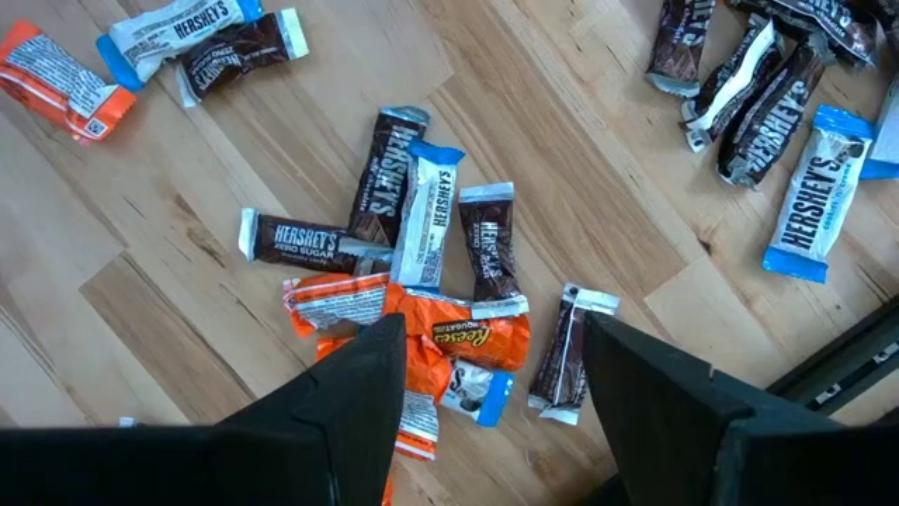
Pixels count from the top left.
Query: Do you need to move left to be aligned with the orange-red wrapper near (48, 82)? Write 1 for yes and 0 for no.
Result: 1
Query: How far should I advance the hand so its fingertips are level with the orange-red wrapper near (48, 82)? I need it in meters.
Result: 0.173
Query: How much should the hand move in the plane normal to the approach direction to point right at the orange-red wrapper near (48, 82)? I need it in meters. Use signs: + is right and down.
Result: (-0.239, -0.057)
